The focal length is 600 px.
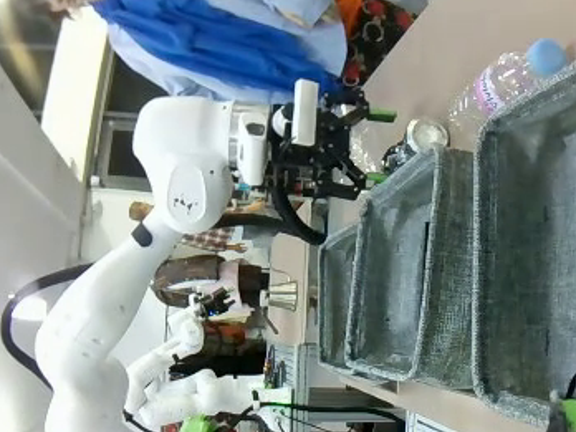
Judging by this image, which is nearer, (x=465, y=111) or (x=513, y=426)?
(x=513, y=426)

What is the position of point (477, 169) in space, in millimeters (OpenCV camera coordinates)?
(145, -37, 446)

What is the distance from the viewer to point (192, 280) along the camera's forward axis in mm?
5506

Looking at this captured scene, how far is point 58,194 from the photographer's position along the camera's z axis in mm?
5349

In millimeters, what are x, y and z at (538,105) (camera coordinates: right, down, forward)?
(174, -81, 391)

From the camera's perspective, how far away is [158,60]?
143.3 centimetres

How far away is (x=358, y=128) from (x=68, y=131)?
16.589 feet

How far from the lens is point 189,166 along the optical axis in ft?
2.422

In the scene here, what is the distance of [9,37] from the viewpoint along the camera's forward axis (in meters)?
4.296

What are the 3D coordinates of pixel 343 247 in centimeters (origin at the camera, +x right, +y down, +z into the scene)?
(9.6, 5.4, 103.8)

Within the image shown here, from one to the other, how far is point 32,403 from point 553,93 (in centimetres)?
496.3

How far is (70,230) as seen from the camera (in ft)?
19.113

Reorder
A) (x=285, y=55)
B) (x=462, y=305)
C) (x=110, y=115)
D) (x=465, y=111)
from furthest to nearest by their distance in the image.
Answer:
(x=110, y=115) > (x=285, y=55) > (x=465, y=111) > (x=462, y=305)

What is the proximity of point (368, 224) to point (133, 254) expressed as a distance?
312mm

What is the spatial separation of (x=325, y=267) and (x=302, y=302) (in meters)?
1.332

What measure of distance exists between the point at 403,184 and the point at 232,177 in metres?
0.225

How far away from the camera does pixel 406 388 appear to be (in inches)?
32.05

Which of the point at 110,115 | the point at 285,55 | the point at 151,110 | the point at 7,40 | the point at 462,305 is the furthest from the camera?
the point at 110,115

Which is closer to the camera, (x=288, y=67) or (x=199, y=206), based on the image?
(x=199, y=206)

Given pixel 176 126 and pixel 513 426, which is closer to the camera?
pixel 513 426

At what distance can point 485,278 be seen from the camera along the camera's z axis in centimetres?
43.6

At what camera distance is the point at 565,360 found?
41.5cm

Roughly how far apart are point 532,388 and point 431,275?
12.6 centimetres
